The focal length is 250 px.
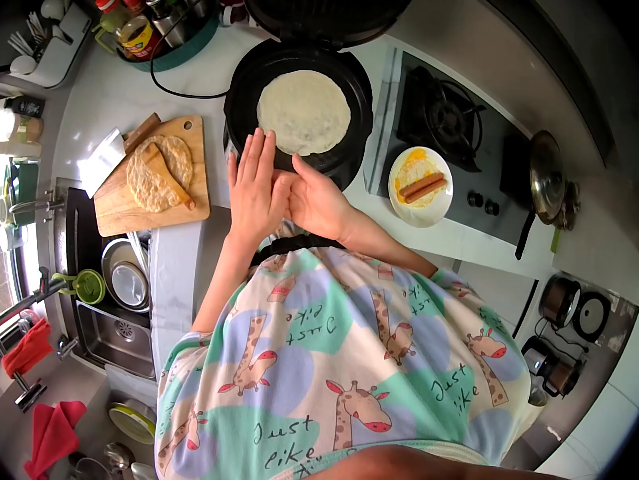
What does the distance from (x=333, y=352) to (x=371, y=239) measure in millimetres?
194

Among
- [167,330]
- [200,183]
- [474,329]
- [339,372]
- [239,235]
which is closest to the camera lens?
[339,372]

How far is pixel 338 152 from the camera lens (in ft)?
1.688

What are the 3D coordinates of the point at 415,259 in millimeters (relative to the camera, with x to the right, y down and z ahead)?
(155, 31, 376)

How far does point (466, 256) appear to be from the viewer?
697 mm

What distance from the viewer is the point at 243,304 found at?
259 millimetres

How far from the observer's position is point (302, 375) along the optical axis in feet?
0.609

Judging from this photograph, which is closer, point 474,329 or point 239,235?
point 474,329

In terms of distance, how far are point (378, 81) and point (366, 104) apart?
14.3cm

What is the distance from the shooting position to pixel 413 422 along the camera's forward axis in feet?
0.454

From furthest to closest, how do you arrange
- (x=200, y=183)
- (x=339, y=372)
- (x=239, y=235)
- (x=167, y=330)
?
(x=167, y=330), (x=200, y=183), (x=239, y=235), (x=339, y=372)

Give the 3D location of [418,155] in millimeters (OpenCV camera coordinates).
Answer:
(256, -214, 570)

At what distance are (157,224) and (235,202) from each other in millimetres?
298

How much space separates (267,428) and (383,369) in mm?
105

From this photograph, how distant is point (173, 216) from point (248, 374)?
0.450m

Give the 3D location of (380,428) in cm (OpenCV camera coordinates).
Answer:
(4.8, 13.8, 13.8)

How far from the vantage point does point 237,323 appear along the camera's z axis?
237 millimetres

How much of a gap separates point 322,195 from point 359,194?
29.6 cm

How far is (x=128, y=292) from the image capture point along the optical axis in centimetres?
62.2

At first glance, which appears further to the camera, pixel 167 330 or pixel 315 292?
pixel 167 330

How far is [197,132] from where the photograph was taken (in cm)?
47.0

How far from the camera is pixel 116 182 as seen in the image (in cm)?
45.0

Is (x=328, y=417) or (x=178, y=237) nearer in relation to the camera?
(x=328, y=417)
